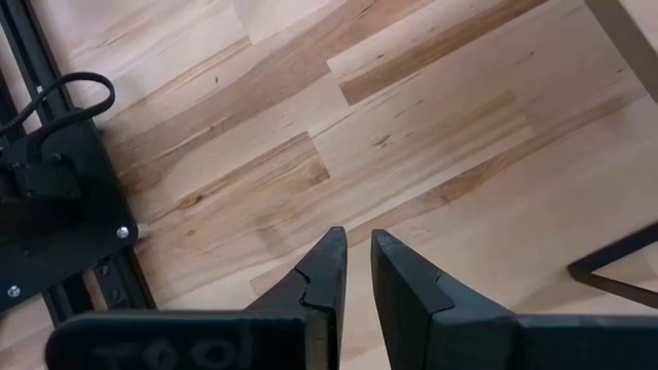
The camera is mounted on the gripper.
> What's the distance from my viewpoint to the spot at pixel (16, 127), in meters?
0.298 m
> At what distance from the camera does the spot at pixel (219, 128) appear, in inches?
11.2 in
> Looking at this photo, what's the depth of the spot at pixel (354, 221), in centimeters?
26.2 cm
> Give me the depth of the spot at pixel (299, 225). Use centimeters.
26.8 cm
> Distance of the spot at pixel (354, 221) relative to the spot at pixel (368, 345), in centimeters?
9.5 cm
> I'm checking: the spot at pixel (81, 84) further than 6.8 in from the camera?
yes
